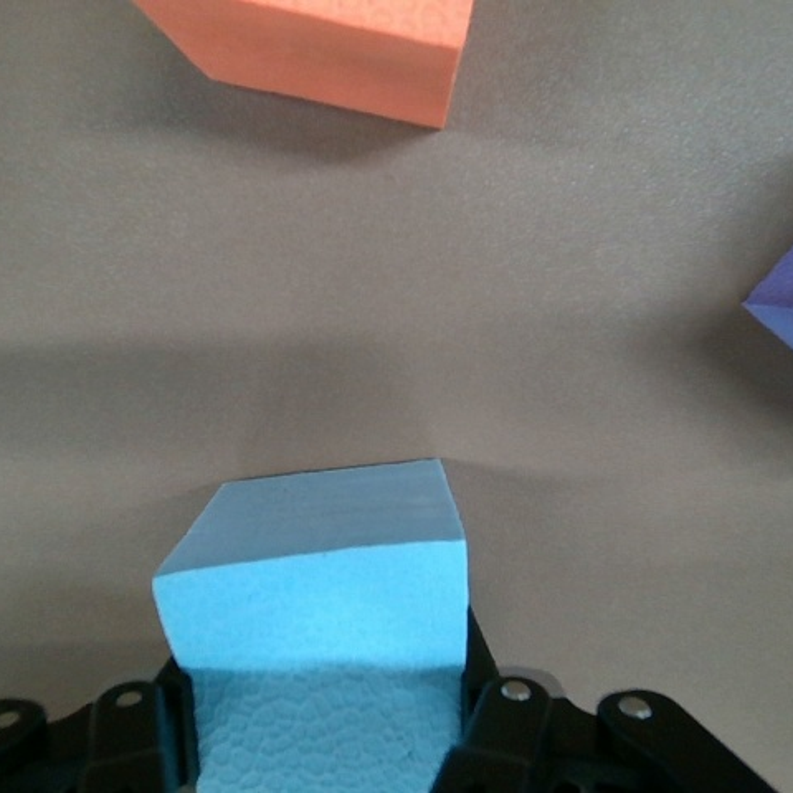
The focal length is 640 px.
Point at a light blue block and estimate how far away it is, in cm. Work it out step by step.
Pixel: (313, 595)
Opposite edges: (164, 626), (466, 626)
Size in pixels = 466 - 164 = 302 px
Real size ~ 5.7 cm
Depth = focal length * real size / size in pixels = 640 * 5.7 / 302 = 12.1 cm
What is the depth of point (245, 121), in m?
0.163
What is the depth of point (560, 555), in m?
0.182
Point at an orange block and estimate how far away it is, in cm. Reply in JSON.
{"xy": [370, 56], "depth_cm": 11.5}
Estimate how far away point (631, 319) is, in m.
0.169
